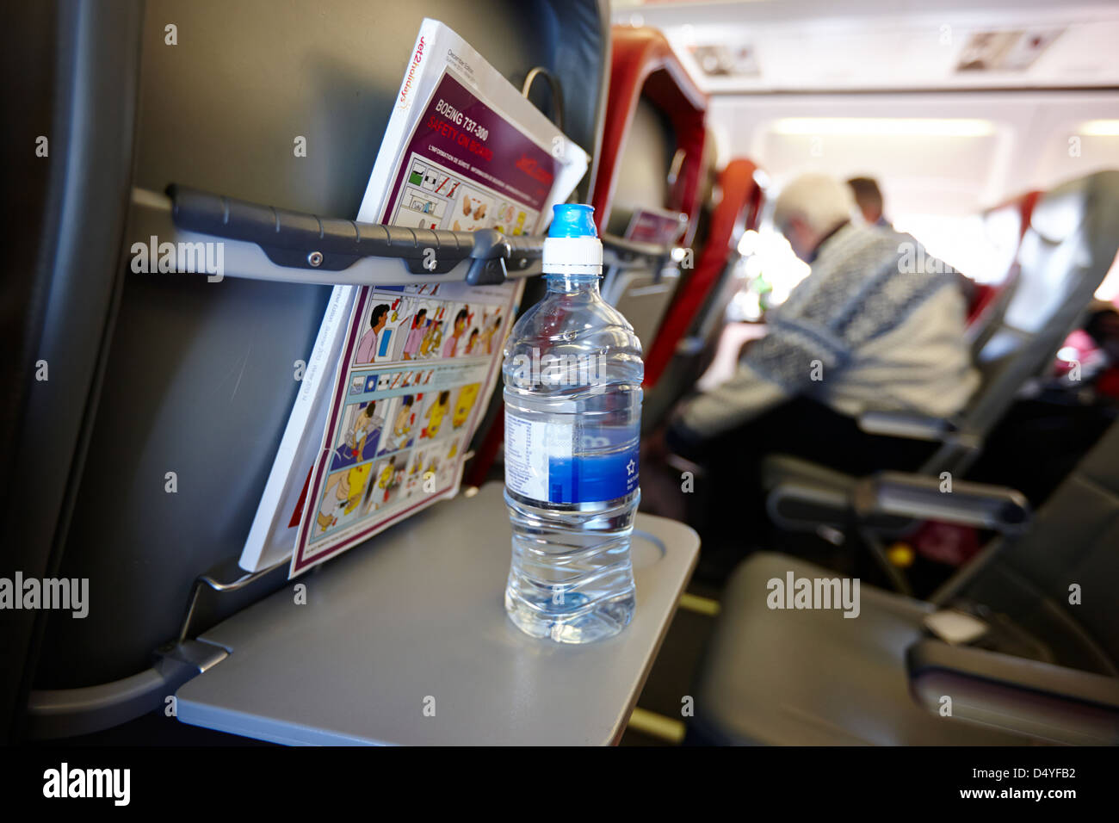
(1) Before I go further, how long is the airline safety card (cm)?
Solution: 27.9 centimetres.
(2) Which sits closer to the camera, the airline safety card or the passenger with white hair seen at <836, 352>, in this frame?
Solution: The airline safety card.
